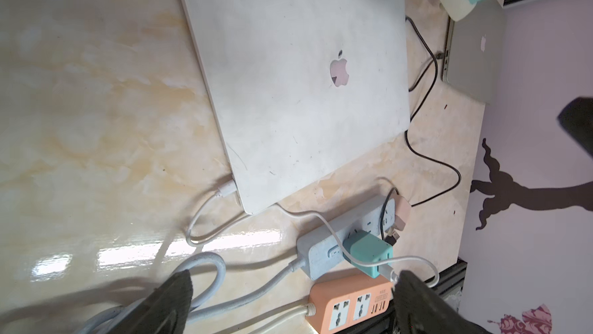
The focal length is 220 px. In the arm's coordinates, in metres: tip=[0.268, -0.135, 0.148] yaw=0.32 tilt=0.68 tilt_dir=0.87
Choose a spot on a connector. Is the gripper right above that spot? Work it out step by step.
Connector: at (227, 189)
Going straight down, the gripper lands at: (207, 204)
Offset right in the picture ≈ 0.018 m
Offset up in the picture ≈ 0.011 m
Picture right, in the arm's axes = (cos(yaw), sin(yaw)) = (cos(0.32), sin(0.32)) = (0.949, 0.315)
Picture up, in the arm's axes = (-sin(yaw), cos(yaw)) = (-0.315, 0.949)
Move = offset right × picture right + offset up × picture up = 0.018 × (0.949, 0.315) + 0.011 × (-0.315, 0.949) = (0.014, 0.016) m
Goal = tip + move = (0.268, -0.135) + (0.014, 0.016) = (0.282, -0.119) m
Distance to move = √(0.014² + 0.016²) = 0.021 m
Lined up (within 0.02 m)? 0.021 ≥ 0.02, so no
